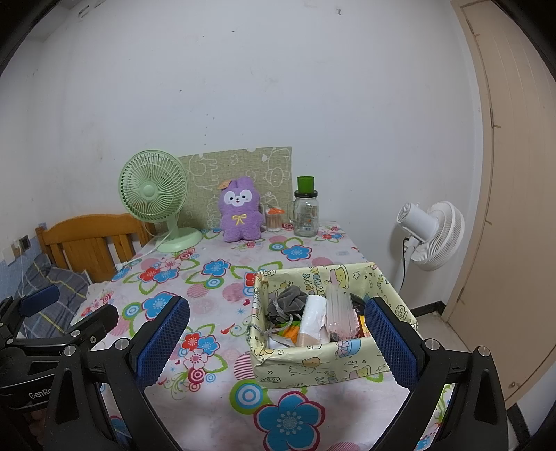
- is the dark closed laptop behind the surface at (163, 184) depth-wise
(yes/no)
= No dark closed laptop visible.
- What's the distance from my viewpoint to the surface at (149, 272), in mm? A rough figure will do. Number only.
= 514
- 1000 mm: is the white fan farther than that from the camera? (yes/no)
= No.
